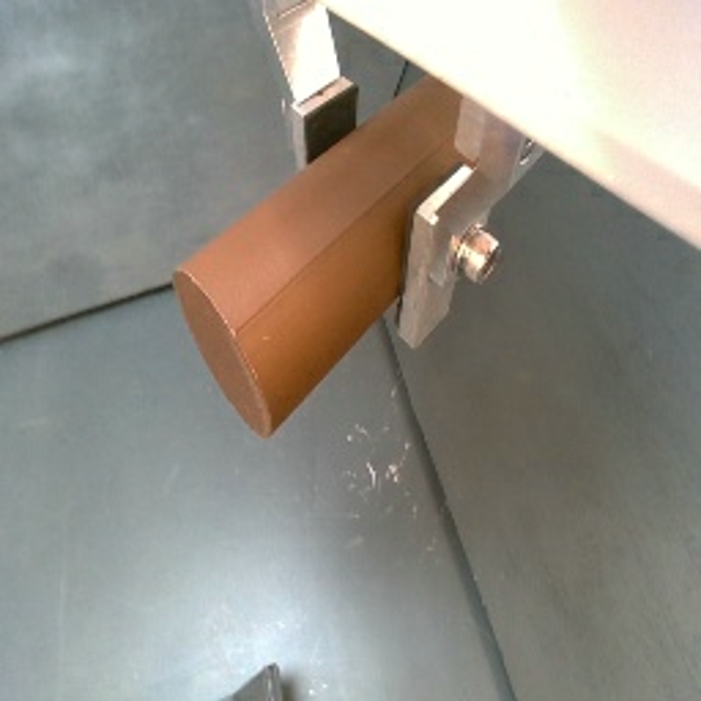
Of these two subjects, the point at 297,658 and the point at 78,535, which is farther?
the point at 78,535

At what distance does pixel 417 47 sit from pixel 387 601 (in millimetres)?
242

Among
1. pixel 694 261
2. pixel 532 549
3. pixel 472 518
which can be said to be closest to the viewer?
pixel 694 261

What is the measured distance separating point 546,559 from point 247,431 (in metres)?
0.204

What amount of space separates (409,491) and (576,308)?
13.5cm

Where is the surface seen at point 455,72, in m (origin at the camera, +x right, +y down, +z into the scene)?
(0.020, -0.038, 0.076)

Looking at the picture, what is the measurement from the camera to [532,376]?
251mm

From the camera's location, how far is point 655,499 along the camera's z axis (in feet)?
0.659

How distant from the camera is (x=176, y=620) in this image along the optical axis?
0.862ft

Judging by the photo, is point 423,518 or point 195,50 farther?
point 195,50

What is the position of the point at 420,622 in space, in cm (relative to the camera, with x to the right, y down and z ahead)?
(4.7, 12.2, 25.7)

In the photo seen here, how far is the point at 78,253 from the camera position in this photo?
0.354 m

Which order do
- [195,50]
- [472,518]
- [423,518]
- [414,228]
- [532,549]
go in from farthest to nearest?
[195,50]
[423,518]
[472,518]
[532,549]
[414,228]

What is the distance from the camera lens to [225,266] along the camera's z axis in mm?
110

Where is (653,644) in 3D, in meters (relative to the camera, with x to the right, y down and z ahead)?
(0.141, 0.099, 0.193)

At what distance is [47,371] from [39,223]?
9.0 centimetres

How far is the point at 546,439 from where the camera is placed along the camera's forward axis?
24.0 centimetres

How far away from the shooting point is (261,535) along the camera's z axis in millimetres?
283

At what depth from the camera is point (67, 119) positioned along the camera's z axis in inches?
13.18

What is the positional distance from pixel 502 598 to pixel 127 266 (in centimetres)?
34.0

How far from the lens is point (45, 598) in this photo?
0.890ft

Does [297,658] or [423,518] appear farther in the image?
[423,518]

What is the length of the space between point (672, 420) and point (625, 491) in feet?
0.108
